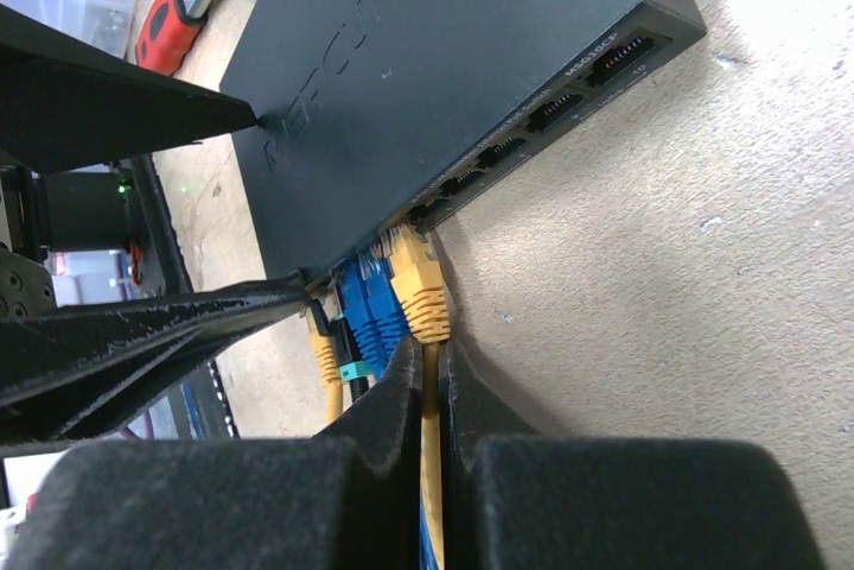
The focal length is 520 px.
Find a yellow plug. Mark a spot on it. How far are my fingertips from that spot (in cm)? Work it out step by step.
Where the fingertips would meet: pixel (430, 383), depth ≈ 14.8 cm
Yellow plug: pixel (419, 285), depth ≈ 14.0 cm
Ahead = object depth - fingertip depth = 14.0 - 14.8 = -0.8 cm
Right of the fingertips ≈ -0.3 cm
Down from the fingertips ≈ -2.8 cm
Distance = √(ahead² + right² + down²) = √((-0.8)² + (-0.3)² + (-2.8)²) = 2.9 cm
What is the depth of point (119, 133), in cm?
16.6
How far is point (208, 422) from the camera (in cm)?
35.6
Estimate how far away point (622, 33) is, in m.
0.09
